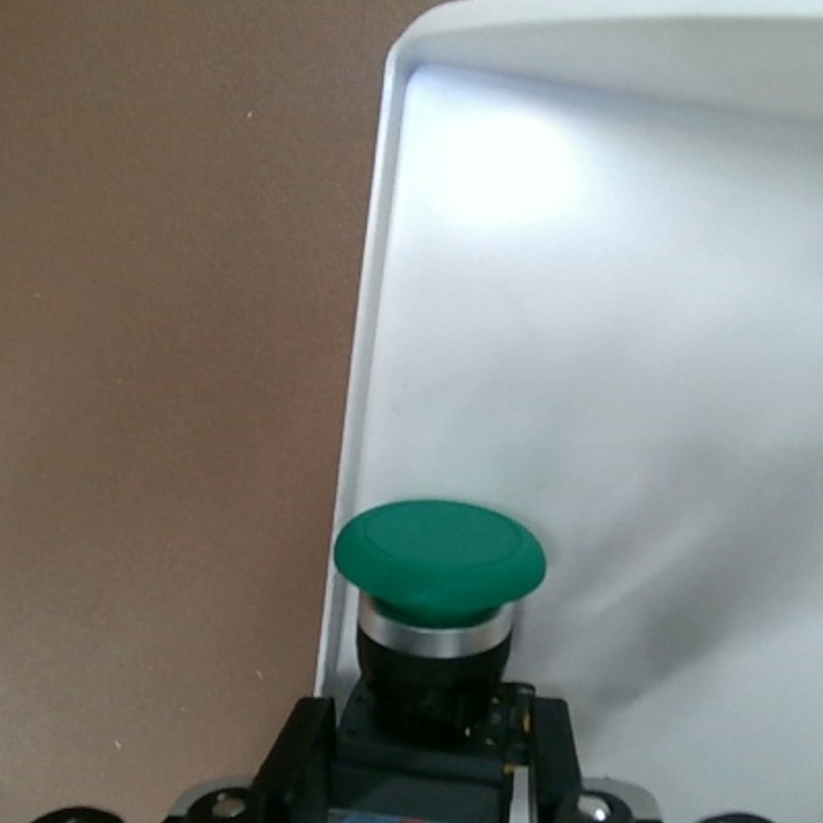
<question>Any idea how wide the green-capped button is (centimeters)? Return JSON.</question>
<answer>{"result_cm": 3.8}</answer>
